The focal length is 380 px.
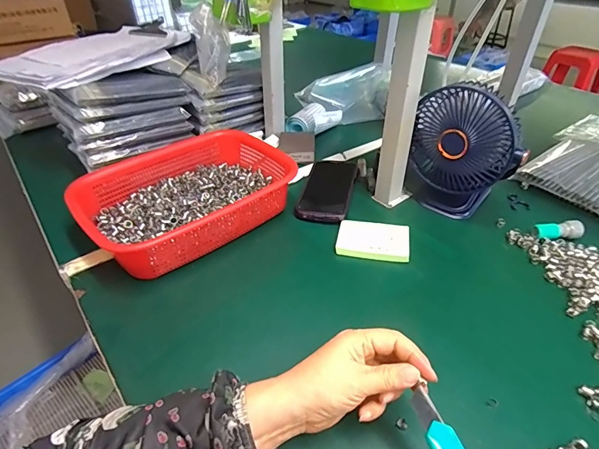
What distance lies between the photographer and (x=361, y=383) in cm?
28.5

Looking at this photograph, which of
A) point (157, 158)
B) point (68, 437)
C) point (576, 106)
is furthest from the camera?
point (576, 106)

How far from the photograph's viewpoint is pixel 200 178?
1.987ft

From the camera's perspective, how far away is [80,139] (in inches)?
23.38

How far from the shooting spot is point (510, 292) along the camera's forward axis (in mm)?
465

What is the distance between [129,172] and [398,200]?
42.1 centimetres

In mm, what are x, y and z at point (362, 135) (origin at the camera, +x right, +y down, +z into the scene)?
(146, -206, 880)

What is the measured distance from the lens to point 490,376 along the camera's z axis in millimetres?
376

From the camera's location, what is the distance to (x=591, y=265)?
0.488m

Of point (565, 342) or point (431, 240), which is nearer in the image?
point (565, 342)

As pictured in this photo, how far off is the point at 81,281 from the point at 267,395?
32.1 cm

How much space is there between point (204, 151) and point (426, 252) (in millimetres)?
390

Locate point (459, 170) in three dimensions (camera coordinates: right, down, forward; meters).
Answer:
(0.229, -0.078, 0.545)

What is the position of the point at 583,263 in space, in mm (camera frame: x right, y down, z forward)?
(369, 50, 493)

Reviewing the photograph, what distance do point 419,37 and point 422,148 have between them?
0.521 feet

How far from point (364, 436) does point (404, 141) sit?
0.380 metres

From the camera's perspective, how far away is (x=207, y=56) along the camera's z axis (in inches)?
26.53

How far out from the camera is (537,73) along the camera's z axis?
3.353 ft

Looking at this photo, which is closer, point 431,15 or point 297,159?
point 431,15

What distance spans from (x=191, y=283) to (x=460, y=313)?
32.1 centimetres

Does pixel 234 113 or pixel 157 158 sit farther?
pixel 234 113

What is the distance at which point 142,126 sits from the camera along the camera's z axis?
0.646 metres

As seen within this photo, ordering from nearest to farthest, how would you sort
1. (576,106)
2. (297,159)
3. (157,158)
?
(157,158) → (297,159) → (576,106)
